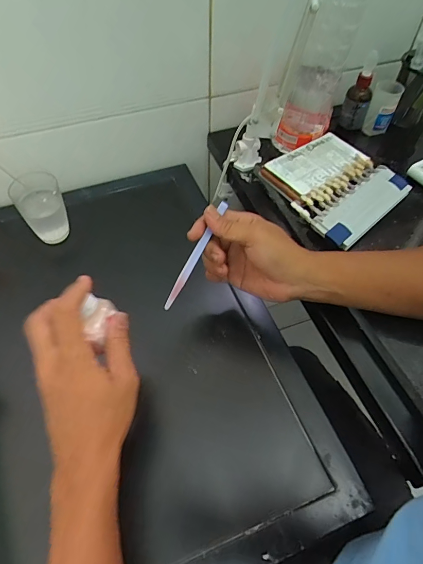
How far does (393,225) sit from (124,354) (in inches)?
16.13

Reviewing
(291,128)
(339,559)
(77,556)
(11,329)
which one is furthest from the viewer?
(11,329)

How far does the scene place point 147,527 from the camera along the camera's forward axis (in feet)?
1.53

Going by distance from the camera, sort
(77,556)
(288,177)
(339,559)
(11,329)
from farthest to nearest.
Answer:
(11,329)
(288,177)
(339,559)
(77,556)

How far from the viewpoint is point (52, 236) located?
1.930 ft

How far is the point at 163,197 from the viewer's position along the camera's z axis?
658 millimetres

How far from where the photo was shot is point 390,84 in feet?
2.15

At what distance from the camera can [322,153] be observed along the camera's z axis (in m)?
0.59

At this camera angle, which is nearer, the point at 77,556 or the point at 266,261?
the point at 77,556

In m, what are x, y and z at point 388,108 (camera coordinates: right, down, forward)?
(0.304, -0.297, 0.650)

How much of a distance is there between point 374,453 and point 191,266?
0.41m

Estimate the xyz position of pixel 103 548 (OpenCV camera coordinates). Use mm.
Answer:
(-85, 210, 298)

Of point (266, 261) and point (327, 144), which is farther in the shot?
point (327, 144)

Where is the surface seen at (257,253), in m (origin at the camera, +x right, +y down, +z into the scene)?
(0.050, -0.031, 0.412)

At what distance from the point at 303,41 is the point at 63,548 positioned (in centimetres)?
63.7

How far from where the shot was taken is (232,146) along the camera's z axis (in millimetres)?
621

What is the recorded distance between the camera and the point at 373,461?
0.56m

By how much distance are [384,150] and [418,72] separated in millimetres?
150

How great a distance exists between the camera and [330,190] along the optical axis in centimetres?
53.6

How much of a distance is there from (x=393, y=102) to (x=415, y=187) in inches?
7.13

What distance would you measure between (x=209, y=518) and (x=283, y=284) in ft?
1.02

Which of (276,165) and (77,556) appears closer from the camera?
(77,556)

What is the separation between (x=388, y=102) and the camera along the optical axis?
64.8cm
